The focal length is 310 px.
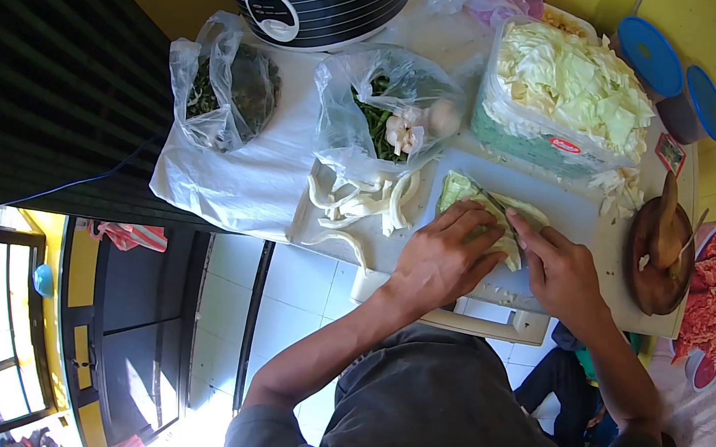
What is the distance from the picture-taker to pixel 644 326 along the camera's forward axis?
1.035 ft

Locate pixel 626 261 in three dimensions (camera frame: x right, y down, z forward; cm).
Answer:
(39.3, 6.1, 32.6)

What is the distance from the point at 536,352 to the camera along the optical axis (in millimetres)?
1257

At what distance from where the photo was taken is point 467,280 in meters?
0.310

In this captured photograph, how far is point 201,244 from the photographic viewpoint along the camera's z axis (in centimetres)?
127.8

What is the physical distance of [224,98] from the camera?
0.283m

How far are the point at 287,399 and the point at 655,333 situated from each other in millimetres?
587

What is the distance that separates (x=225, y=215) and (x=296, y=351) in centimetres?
19.3

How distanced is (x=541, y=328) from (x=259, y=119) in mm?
470

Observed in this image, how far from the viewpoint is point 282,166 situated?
375 mm

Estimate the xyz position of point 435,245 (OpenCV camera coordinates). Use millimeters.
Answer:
(78, 22, 303)

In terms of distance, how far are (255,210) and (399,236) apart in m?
0.181

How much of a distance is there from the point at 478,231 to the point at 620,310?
0.282m

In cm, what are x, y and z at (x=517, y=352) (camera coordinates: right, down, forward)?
(75.6, 64.2, 126.5)

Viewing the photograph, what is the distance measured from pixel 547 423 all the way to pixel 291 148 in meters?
1.798

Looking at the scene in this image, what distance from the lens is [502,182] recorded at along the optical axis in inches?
13.52

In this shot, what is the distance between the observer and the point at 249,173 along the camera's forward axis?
1.246ft

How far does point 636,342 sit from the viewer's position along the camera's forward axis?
96.7cm
